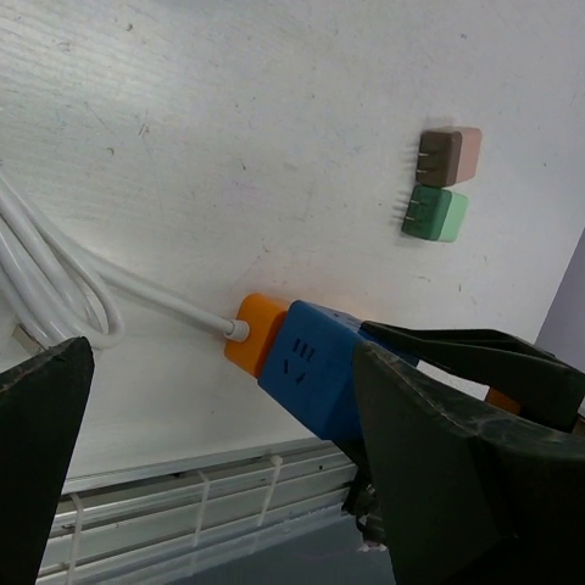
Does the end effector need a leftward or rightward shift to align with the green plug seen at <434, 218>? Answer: Right
